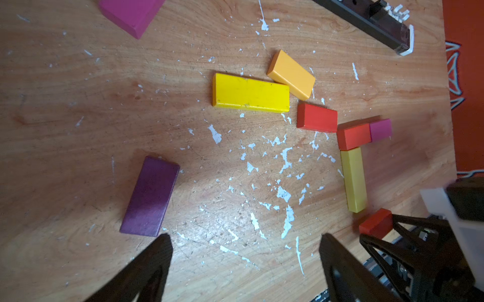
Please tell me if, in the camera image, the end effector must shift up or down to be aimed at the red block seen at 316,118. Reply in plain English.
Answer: Shift up, then it points at the red block seen at 316,118.
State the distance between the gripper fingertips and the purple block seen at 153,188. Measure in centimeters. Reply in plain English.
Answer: 9.1 centimetres in a straight line.
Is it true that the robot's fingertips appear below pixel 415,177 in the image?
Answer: Yes.
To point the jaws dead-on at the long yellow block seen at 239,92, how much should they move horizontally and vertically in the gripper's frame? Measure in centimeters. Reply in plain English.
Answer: 0.5 centimetres left and 5.5 centimetres up, then it's aligned.
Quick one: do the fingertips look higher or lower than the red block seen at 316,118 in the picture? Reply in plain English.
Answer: The fingertips are lower in the picture.
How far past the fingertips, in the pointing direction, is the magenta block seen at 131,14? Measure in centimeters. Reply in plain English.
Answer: The magenta block seen at 131,14: 10.5 centimetres.
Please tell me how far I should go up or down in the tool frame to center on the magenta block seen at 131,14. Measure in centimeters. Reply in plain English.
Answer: The up/down offset of the magenta block seen at 131,14 from the tool axis, in the gripper's own frame, is 11.6 centimetres up.
